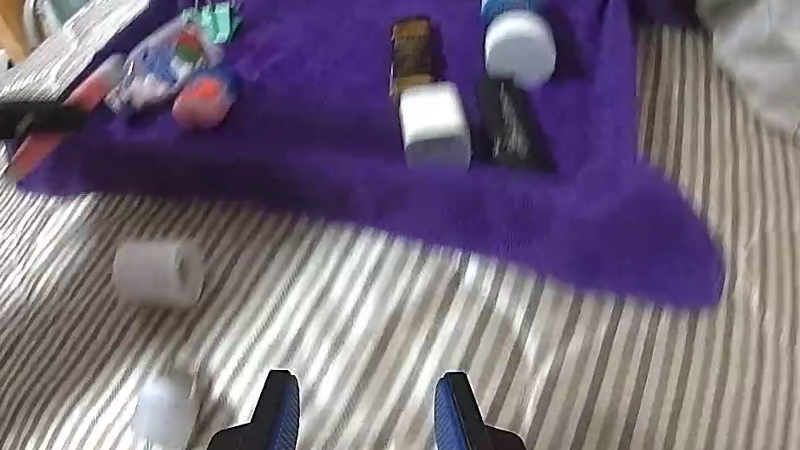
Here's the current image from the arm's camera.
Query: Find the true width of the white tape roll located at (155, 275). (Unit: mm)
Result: 27 millimetres
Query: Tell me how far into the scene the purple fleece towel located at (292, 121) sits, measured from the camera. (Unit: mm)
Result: 272 millimetres
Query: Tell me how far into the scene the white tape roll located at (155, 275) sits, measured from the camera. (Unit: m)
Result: 0.202 metres
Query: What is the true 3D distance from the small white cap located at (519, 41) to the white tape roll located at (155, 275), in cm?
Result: 19.9 centimetres
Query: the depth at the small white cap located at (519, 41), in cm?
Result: 23.3 centimetres
